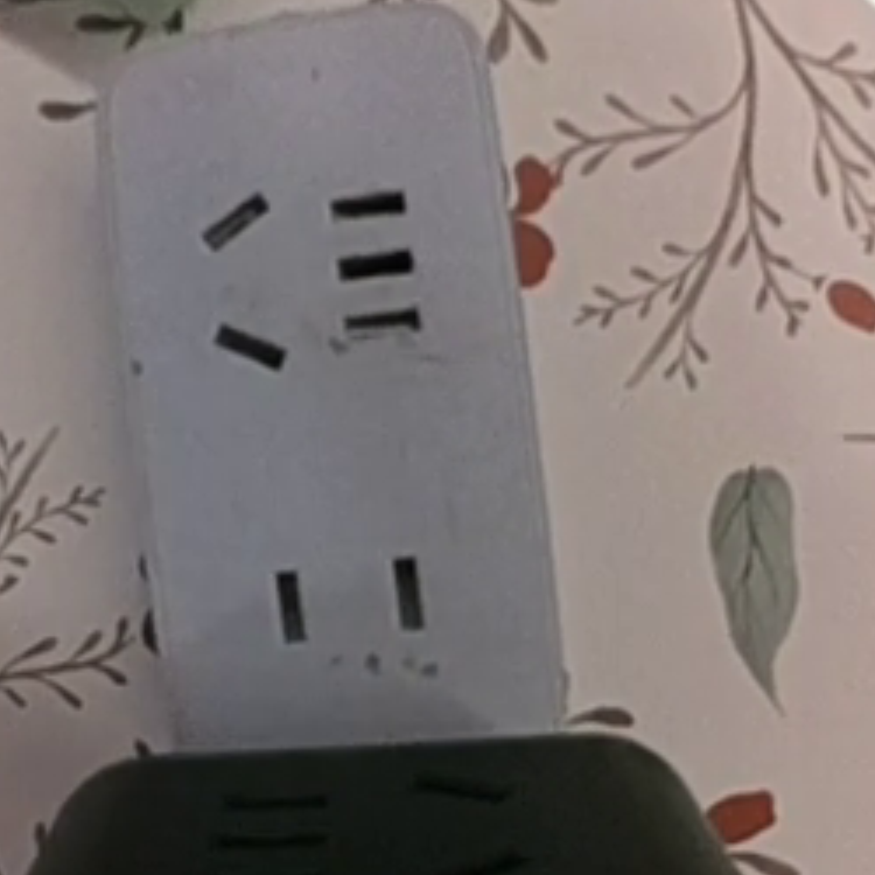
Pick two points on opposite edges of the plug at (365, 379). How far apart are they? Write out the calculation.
Actual span ≈ 4.2 cm
Opposite edges: (132, 407), (525, 361)
Span in pixels = √((525 − 132)² + (407 − 361)²) = 396 px
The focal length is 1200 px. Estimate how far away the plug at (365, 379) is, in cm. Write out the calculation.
Distance = focal length × actual span ÷ span in pixels = 1200 × 4.2 ÷ 396 = 12.7 cm
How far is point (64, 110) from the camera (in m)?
0.150
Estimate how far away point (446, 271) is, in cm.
12.3
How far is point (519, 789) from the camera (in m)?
0.092
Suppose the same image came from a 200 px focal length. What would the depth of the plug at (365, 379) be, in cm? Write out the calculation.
Distance = focal length × actual span ÷ span in pixels = 200 × 4.2 ÷ 396 = 2.1 cm
